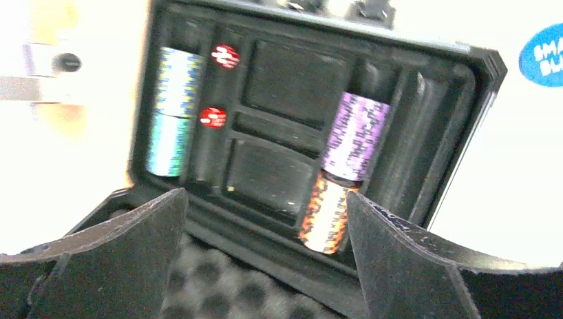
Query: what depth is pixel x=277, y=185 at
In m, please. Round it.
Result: 0.32 m
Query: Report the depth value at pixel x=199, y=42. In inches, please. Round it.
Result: 13 in
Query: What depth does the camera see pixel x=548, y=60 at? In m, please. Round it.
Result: 0.23 m
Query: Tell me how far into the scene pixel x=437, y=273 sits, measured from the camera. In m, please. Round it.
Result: 0.06 m
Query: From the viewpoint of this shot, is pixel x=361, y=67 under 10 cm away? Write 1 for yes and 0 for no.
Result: 0
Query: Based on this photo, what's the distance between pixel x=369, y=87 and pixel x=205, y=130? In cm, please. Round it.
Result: 18 cm
